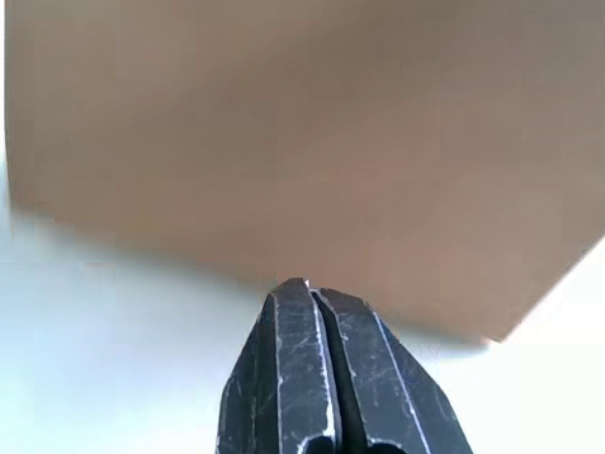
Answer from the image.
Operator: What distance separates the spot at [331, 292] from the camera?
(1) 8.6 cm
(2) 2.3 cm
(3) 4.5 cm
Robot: 1
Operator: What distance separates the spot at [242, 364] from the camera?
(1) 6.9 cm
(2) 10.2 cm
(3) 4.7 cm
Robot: 1
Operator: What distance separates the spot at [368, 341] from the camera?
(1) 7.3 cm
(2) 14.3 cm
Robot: 1
